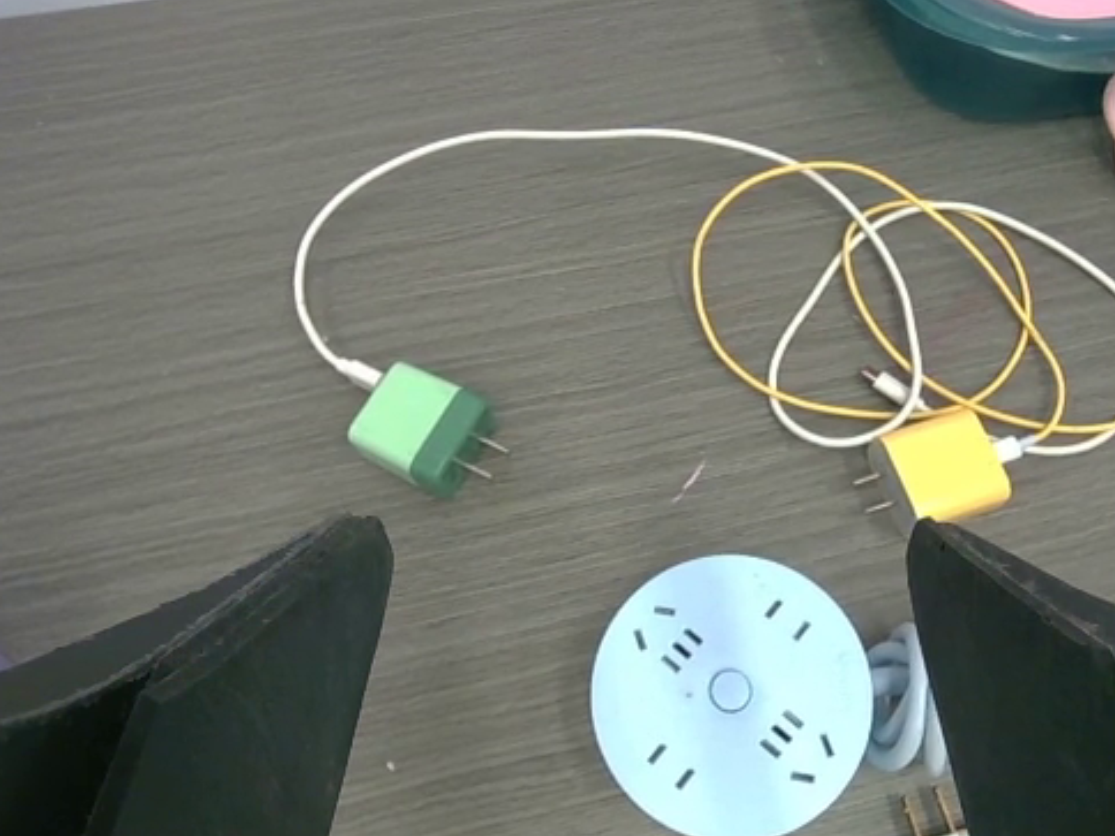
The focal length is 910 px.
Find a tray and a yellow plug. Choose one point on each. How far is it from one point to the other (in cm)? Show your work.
Tray: pixel (1081, 67), depth ≈ 41.3 cm
Yellow plug: pixel (947, 470), depth ≈ 35.9 cm
Difference across the image ≈ 19.9 cm
Depth difference = 41.3 - 35.9 = 5.4 cm
Distance = √(difference across the image² + depth difference²) = √(19.9² + 5.4²) = 20.6 cm
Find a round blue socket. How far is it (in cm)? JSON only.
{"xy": [731, 689], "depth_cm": 31.9}
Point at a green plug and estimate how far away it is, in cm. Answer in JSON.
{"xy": [420, 431], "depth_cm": 35.9}
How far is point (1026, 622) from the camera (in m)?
0.104
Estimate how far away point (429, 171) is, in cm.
44.2
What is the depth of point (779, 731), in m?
0.313
